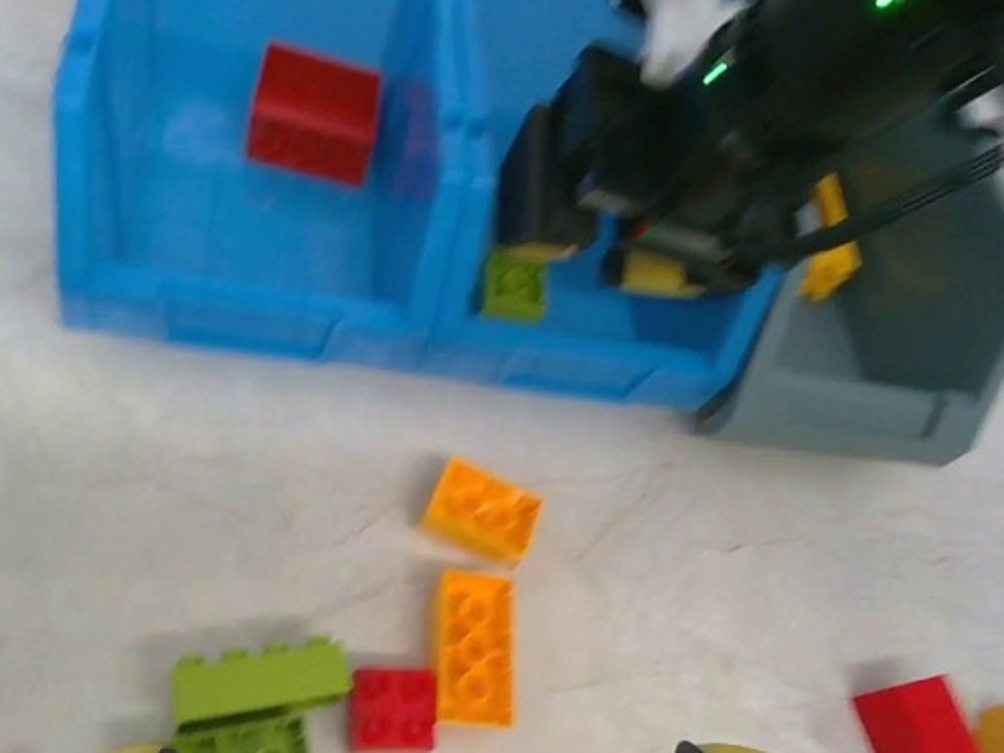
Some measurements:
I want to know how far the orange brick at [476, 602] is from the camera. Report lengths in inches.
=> It's about 13.2 in away.
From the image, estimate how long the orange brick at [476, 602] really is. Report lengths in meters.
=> Probably 0.062 m.
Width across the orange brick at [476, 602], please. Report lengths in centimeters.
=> The orange brick at [476, 602]: about 3.3 cm.
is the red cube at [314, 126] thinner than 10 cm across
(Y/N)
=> Y.
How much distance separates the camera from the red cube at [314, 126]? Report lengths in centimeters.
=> 40.2 cm from the camera.
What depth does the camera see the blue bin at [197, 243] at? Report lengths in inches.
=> It's roughly 15.5 in from the lens.
